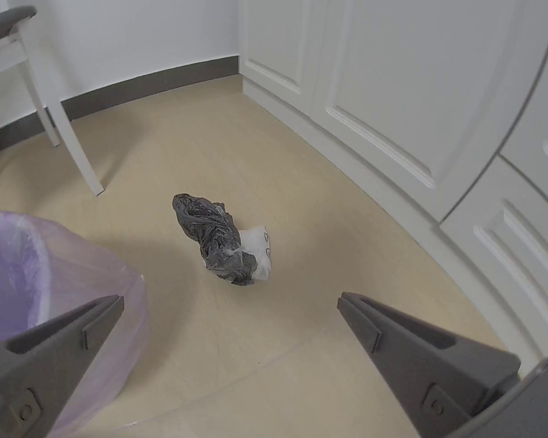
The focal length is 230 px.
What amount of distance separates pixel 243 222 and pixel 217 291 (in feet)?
0.497

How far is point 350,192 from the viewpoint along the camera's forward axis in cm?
56.1

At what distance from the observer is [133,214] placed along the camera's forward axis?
44.9 cm

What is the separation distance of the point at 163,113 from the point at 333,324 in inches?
31.53

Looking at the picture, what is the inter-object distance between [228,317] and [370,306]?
0.321 meters

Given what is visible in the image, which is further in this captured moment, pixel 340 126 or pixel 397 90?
pixel 340 126

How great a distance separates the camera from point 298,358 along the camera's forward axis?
0.341m

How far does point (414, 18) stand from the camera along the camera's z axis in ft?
0.866

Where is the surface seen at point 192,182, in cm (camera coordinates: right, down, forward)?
(-19.4, -8.7, 52.7)

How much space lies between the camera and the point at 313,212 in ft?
1.686

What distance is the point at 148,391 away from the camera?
0.897 feet

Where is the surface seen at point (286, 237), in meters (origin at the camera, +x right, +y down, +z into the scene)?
(0.025, 0.037, 0.468)

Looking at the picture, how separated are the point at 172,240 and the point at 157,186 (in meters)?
0.162

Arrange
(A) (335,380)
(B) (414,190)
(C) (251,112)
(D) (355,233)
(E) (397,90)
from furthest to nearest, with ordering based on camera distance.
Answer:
(C) (251,112), (D) (355,233), (B) (414,190), (E) (397,90), (A) (335,380)

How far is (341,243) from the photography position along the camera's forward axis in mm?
473

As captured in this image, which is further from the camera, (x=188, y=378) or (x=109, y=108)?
(x=109, y=108)

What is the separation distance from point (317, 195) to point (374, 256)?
0.605ft

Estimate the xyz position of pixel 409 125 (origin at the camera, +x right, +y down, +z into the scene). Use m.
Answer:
(0.254, -0.160, 0.381)

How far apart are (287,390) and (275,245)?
0.822 ft

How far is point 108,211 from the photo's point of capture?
442 mm

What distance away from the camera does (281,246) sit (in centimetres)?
45.5

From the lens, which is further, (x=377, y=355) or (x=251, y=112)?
(x=251, y=112)

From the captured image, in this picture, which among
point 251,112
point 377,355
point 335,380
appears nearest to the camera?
point 377,355
